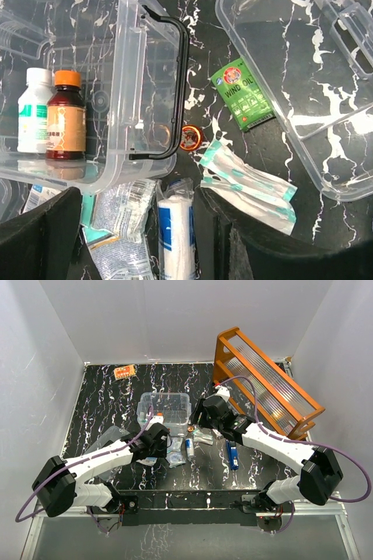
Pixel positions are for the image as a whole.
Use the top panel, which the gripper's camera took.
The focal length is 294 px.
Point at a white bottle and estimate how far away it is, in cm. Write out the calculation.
Position in the image: (34, 112)
Edge pixels: (27, 153), (39, 68)
Size in the image = √((39 - 27)² + (153 - 68)²) = 86 px
Actual size ≈ 10.0 cm
Distance from the camera = focal length × actual size / size in the image = 294 × 10.0 / 86 = 34.2 cm
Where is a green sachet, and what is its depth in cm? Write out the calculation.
Position in the image: (241, 93)
Edge pixels: (224, 65), (259, 123)
Size in the image = √((259 - 224)² + (123 - 65)²) = 68 px
Actual size ≈ 6.0 cm
Distance from the camera = focal length × actual size / size in the image = 294 × 6.0 / 68 = 25.9 cm
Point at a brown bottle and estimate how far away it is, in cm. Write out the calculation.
Position in the image: (66, 115)
Edge pixels: (65, 160), (68, 70)
Size in the image = √((68 - 65)² + (160 - 70)²) = 90 px
Actual size ≈ 9.9 cm
Distance from the camera = focal length × actual size / size in the image = 294 × 9.9 / 90 = 32.3 cm
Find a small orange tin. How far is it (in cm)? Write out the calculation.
Position in the image: (190, 136)
Edge pixels: (190, 151), (193, 126)
Size in the image = √((193 - 190)² + (151 - 126)²) = 25 px
Actual size ≈ 2.5 cm
Distance from the camera = focal length × actual size / size in the image = 294 × 2.5 / 25 = 29.4 cm
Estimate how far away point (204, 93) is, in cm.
28.9
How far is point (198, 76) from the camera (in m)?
0.291
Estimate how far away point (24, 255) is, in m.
0.079
